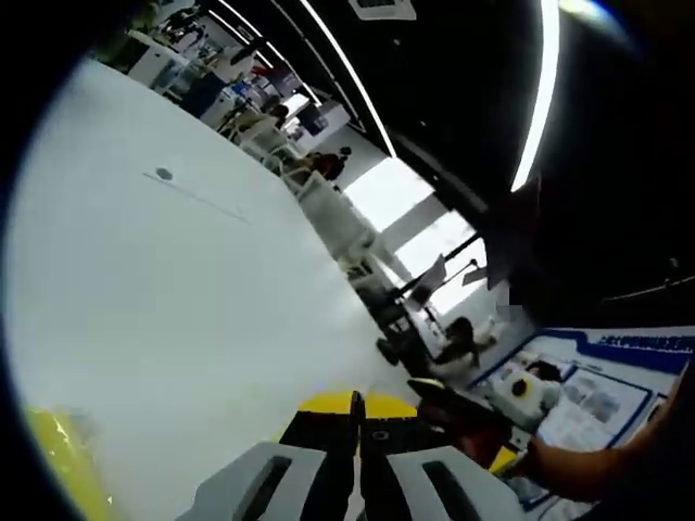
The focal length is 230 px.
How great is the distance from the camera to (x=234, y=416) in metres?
0.174

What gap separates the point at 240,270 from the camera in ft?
1.131

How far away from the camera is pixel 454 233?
438.1 cm

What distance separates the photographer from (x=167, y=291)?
7.57 inches

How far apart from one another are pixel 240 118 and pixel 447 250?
4257 millimetres

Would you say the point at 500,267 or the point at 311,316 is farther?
the point at 500,267

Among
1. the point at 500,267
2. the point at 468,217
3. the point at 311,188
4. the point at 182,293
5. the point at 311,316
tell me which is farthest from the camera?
the point at 468,217

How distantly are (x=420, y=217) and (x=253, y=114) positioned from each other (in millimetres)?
3772

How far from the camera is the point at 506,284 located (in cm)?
374.2

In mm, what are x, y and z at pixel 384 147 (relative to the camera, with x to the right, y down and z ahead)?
(635, -3340, 4932)

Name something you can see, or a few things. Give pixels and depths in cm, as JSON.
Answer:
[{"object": "counter", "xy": [185, 316], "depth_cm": 19.9}]

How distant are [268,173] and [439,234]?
4.140 m

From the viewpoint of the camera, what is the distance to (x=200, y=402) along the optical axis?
153mm

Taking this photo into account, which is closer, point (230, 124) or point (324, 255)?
point (324, 255)

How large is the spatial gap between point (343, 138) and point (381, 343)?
628.8 centimetres

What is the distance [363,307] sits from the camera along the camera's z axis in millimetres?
801

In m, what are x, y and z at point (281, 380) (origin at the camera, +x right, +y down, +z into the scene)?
(-0.101, 0.127, 0.270)

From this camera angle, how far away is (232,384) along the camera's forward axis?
7.92 inches
